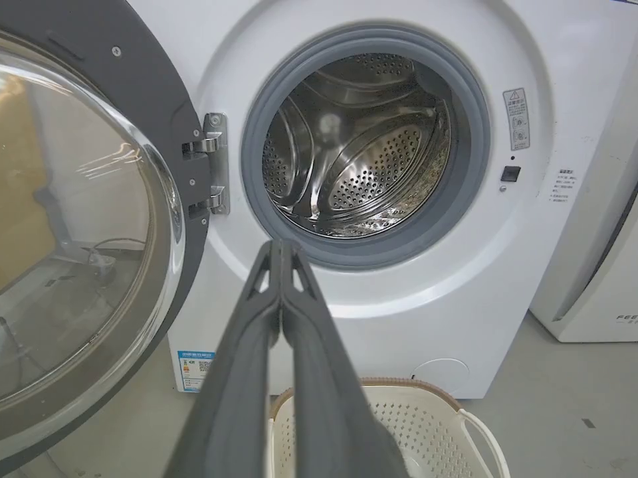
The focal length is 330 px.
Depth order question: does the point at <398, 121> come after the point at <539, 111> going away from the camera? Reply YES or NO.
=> YES.
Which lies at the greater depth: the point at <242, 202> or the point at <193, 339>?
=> point at <193, 339>
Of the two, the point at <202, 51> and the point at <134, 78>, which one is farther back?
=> point at <202, 51>
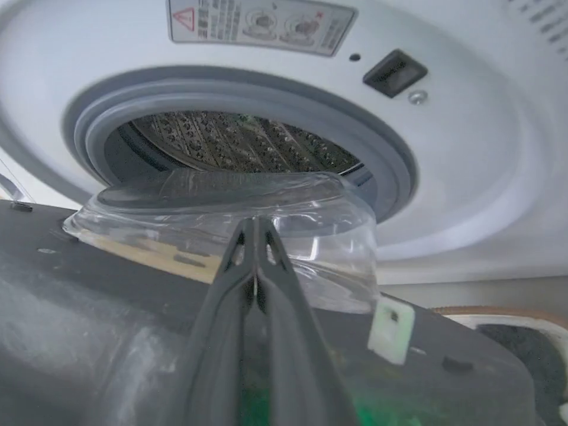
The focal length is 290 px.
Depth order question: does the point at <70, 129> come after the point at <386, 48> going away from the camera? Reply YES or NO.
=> YES.
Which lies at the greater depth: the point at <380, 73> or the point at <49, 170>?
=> point at <49, 170>
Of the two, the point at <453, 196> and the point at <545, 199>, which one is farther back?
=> point at <453, 196>
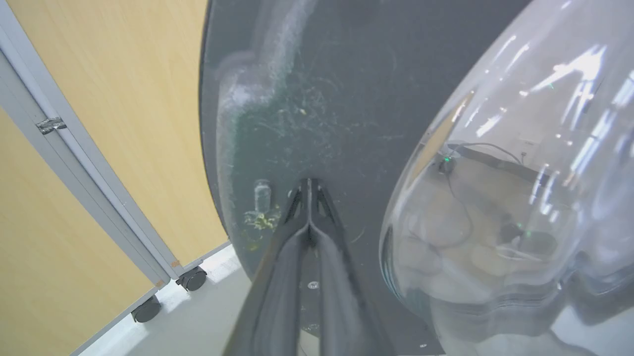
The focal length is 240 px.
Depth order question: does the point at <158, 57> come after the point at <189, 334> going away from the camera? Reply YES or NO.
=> NO.
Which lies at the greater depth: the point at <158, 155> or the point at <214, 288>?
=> point at <214, 288>
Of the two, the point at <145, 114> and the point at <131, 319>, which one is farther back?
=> point at <131, 319>
